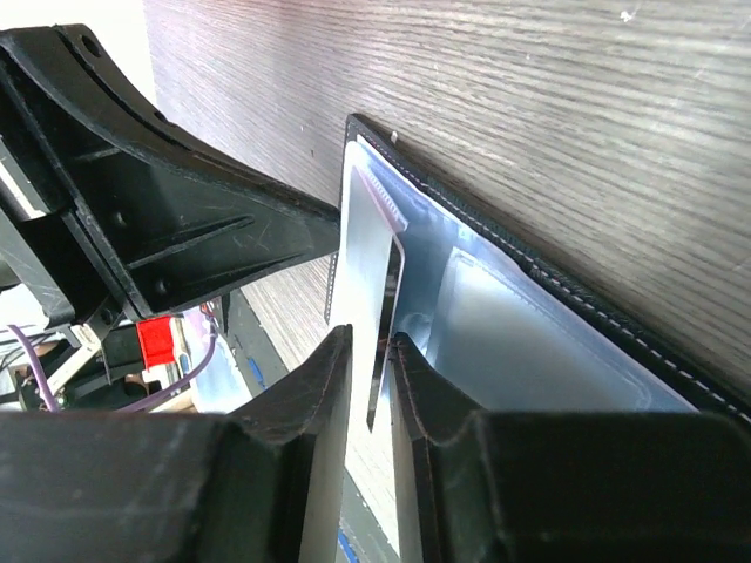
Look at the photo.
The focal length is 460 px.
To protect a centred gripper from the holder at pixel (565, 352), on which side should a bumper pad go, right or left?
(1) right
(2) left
(1) right
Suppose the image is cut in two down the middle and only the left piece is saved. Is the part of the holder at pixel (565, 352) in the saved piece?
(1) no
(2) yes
(1) no
